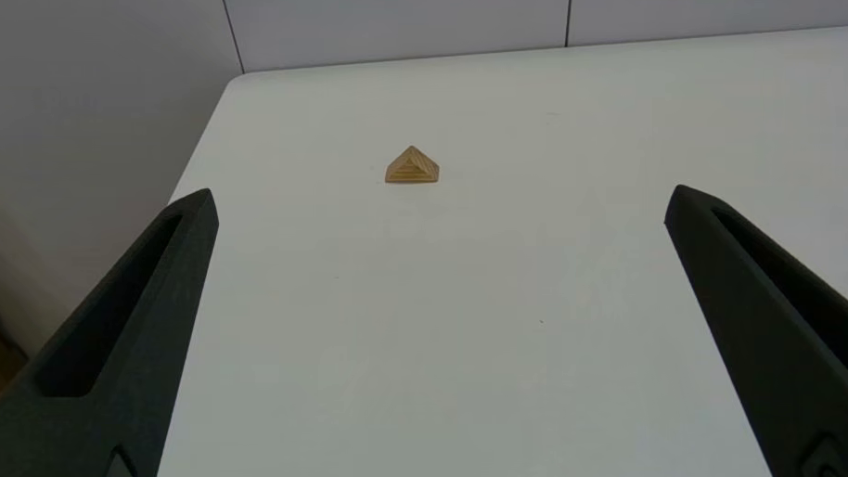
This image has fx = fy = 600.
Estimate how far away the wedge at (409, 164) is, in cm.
54.9
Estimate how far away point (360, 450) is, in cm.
34.7
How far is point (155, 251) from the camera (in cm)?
9.8
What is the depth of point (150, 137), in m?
0.82
